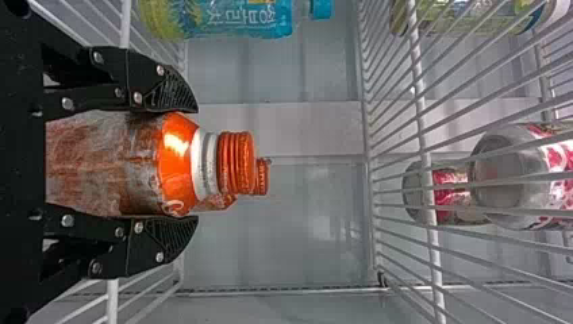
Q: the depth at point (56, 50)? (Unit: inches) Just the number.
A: 4.0
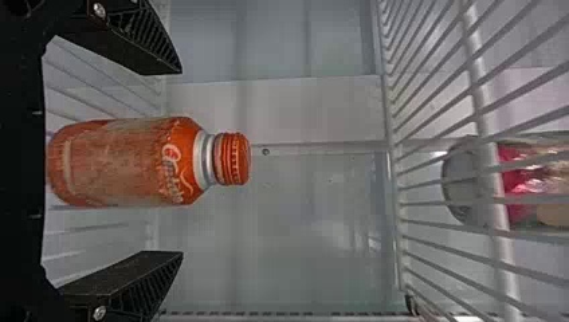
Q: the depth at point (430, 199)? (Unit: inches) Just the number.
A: 12.9
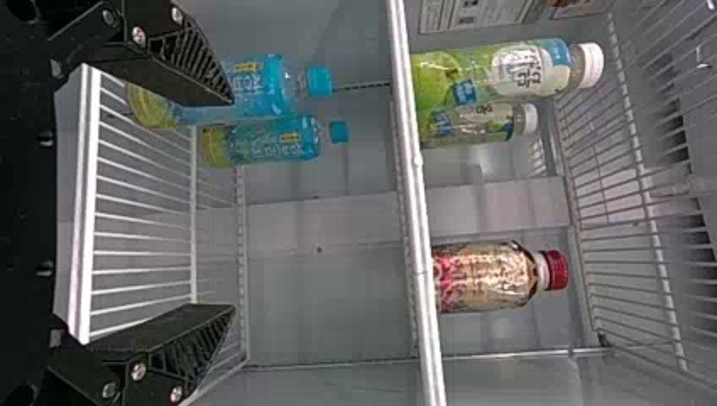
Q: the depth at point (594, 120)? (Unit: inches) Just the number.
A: 21.4
